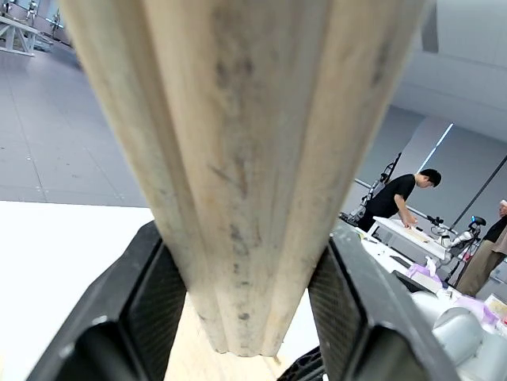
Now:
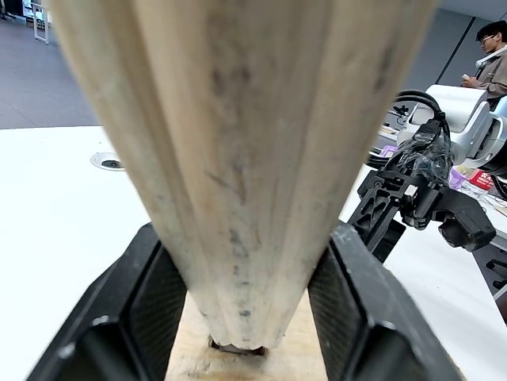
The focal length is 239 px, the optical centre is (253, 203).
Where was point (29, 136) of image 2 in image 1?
[103, 222]
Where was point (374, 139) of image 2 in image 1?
on the gripper
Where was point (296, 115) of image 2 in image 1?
moved
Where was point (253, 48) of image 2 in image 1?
moved
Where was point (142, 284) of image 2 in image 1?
on the gripper
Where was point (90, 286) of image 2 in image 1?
on the gripper
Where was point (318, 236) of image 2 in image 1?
on the gripper
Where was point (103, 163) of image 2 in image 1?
hidden
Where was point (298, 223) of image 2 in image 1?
moved
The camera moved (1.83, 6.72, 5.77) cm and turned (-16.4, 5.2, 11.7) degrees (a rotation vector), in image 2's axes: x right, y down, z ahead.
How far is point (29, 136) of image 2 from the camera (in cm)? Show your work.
In image 1: (103, 222)
Lens distortion: small
With the camera's turn undone = (103, 222) rotated by (16.4, -5.2, -11.7) degrees = (71, 187)
Parallax in y = 187 - 136 = 51 px
Pixels from centre = 187 - 203 = -16 px
Depth = (focal length * move down - pixels from centre * move ahead) / parallax = (239 * 6.72 - (-16) * 5.77) / 51 = (1606.08 - (-92.32)) / 51 = 1698.4 / 51 = 33.3 cm
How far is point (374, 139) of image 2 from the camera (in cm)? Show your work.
In image 1: it moves with the camera, so can't triangulate
Estimated depth ~ 4.6 cm
